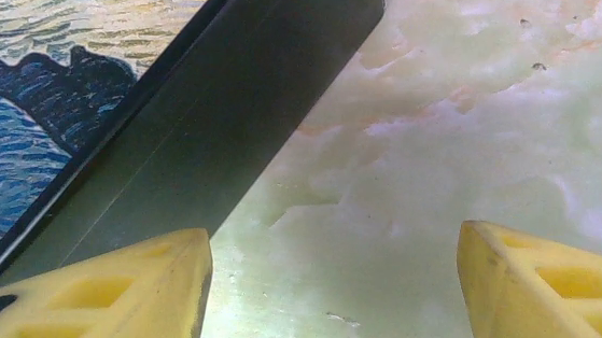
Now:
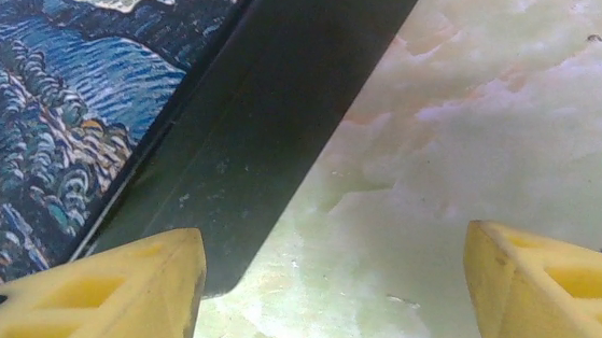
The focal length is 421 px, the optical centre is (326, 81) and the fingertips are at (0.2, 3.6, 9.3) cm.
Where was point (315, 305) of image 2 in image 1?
[252, 323]
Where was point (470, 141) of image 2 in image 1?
[417, 159]
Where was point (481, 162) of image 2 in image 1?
[428, 180]
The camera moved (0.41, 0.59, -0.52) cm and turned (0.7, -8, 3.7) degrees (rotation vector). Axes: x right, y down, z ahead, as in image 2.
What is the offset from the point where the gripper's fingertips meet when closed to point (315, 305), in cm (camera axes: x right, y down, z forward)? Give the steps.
Match in image 1: (252, 323)
Lens distortion: small
Without the rotation = (252, 323) rotated by (-0.7, 8, -3.7) degrees = (327, 329)
Parallax in y = 329 - 305 = 24 px
Pixels from centre = 329 - 81 = 248 px
Depth = (focal length * move down - pixels from centre * move ahead) / parallax = (421 * 0.59 - 248 * (-0.52)) / 24 = (248.39 - (-128.96)) / 24 = 377.35 / 24 = 15.7 cm
Right of the camera = (x - centre x) * depth / focal length = (315 - 326) * 15.7 / 421 = -0.4 cm
Down from the camera = (y - centre y) * depth / focal length = (305 - 81) * 15.7 / 421 = 8.4 cm
From the fingertips = (right, down, depth) - fingertips = (-0.4, 8.4, 15.7) - (0.2, 3.6, 9.3) = (-0.6, 4.8, 6.4) cm
Would closing now pinch that exact spot? no
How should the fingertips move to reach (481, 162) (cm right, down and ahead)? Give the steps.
Match in image 1: (428, 180)
Lens distortion: small
Without the rotation = (428, 180) rotated by (-0.7, 8, -3.7) degrees = (500, 181)
Parallax in x = 500 - 481 = 19 px
Pixels from centre = 500 - 326 = 174 px
Depth = (focal length * move right - pixels from centre * move ahead) / parallax = (421 * 0.41 - 174 * (-0.52)) / 19 = (172.61 - (-90.48)) / 19 = 263.09 / 19 = 13.8 cm
Right of the camera = (x - centre x) * depth / focal length = (481 - 326) * 13.8 / 421 = 5.1 cm
Down from the camera = (y - centre y) * depth / focal length = (162 - 81) * 13.8 / 421 = 2.7 cm
From the fingertips = (right, down, depth) - fingertips = (5.1, 2.7, 13.8) - (0.2, 3.6, 9.3) = (4.9, -0.9, 4.5) cm
Would closing now pinch that exact spot? no
